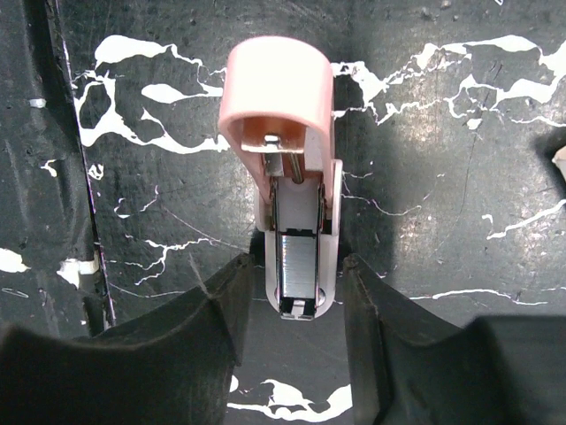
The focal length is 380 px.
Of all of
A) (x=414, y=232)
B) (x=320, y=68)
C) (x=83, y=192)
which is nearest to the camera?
(x=320, y=68)

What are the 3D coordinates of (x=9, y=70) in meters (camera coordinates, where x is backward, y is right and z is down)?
(-0.153, -0.103, -0.053)

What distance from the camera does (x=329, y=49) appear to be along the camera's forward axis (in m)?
0.13

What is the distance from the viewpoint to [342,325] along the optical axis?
0.528 ft

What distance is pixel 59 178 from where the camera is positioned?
0.16m

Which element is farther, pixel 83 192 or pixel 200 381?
pixel 83 192

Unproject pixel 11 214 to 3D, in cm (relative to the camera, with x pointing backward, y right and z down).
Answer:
(-17.4, -11.6, 0.1)

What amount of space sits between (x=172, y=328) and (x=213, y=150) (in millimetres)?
82

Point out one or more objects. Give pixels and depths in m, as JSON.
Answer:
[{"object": "pink stapler", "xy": [281, 88], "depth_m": 0.069}]

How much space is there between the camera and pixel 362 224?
145 mm

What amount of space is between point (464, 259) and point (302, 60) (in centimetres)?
10.9

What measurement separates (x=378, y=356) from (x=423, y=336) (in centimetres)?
2.7

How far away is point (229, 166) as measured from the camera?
0.482 feet

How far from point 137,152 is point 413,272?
0.383ft

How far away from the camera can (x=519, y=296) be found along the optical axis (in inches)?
5.64

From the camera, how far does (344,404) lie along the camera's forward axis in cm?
17.4

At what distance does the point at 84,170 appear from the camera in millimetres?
161

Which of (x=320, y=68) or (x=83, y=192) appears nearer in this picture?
(x=320, y=68)
